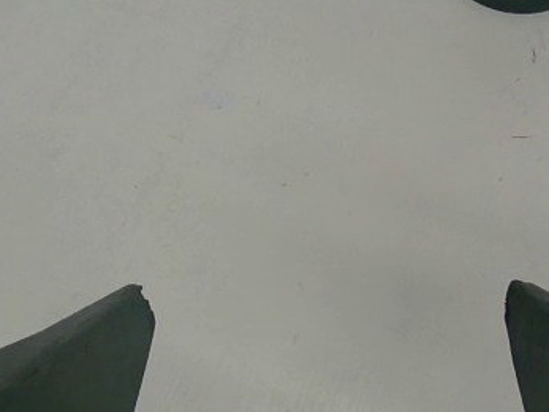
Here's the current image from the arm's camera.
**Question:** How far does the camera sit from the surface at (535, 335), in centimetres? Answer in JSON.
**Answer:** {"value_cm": 12.4}

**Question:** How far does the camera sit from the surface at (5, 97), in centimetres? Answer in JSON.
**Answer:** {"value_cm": 46.7}

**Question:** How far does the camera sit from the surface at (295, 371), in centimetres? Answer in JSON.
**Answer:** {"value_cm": 35.5}

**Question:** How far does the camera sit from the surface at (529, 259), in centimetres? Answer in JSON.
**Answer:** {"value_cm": 36.2}

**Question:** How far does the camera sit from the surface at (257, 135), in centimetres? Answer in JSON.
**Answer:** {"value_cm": 42.5}

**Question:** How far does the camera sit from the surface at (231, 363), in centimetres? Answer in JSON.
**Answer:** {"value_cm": 36.2}

